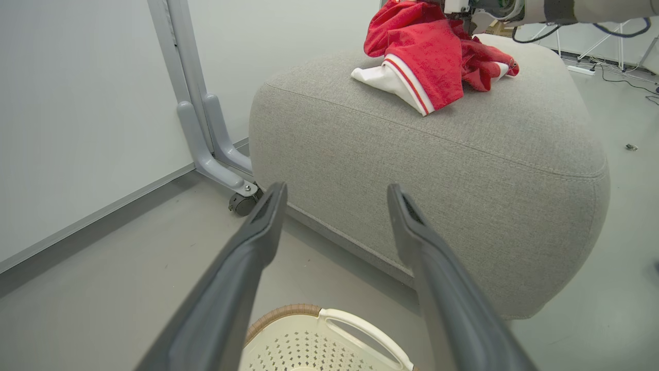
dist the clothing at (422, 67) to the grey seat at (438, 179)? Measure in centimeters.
13.8 cm
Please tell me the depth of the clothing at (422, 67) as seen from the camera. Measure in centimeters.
30.7 cm
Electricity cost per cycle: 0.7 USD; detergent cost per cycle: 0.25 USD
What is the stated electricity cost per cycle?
0.7 USD
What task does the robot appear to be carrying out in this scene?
Picking up clothing
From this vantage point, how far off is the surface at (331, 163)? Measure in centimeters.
38.3 cm
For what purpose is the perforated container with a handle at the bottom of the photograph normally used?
Holding or carrying laundry
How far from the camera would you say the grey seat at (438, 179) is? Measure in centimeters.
30.7 cm
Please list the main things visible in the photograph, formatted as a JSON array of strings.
["red and white garment", "grey upholstered seat", "perforated basket", "gripper fingers", "robot arm", "white panel on a wheeled frame", "floor", "cables"]
